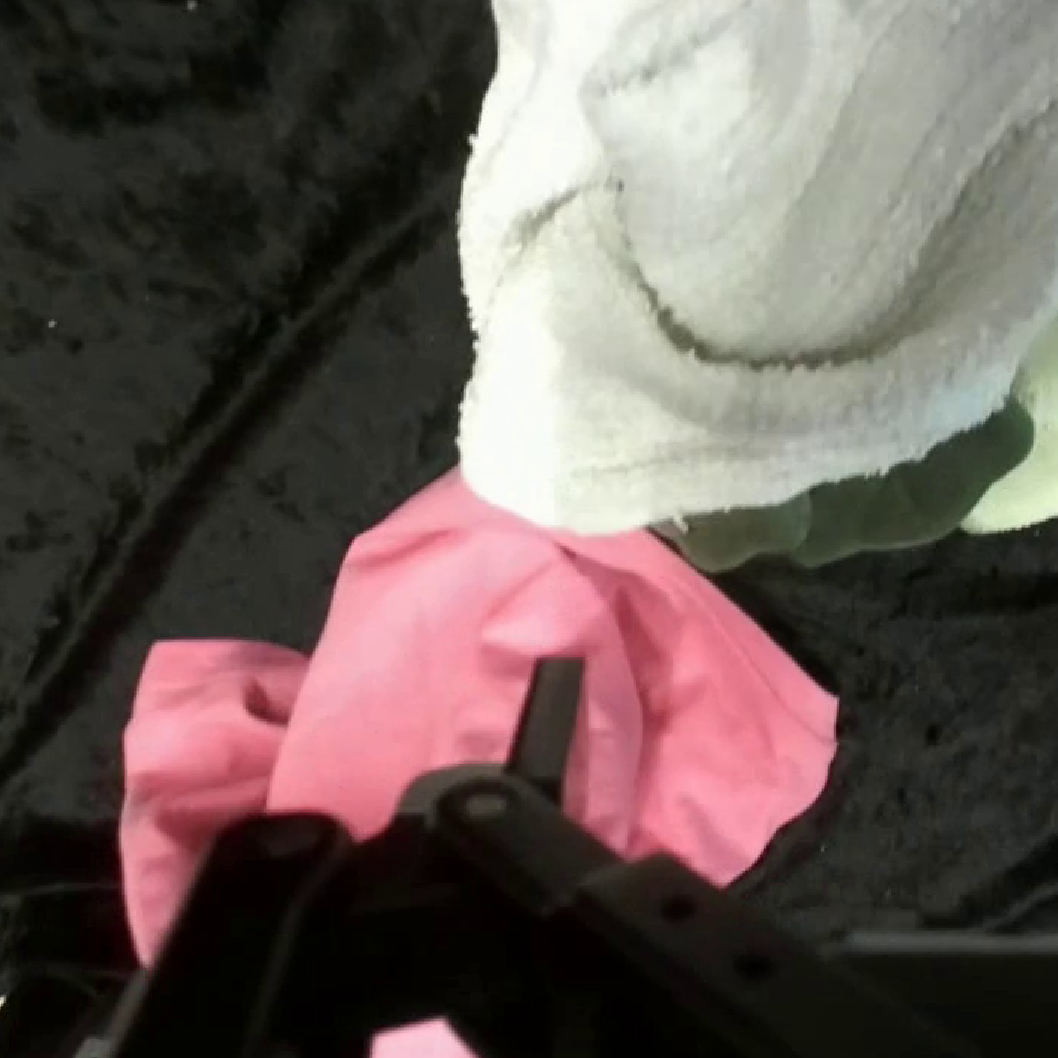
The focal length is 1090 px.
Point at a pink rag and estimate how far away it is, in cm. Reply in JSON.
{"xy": [278, 733], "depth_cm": 32.5}
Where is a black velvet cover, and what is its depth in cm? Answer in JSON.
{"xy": [172, 166], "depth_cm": 28.9}
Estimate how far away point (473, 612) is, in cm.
29.6
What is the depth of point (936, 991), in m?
0.089
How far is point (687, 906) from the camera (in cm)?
9.2
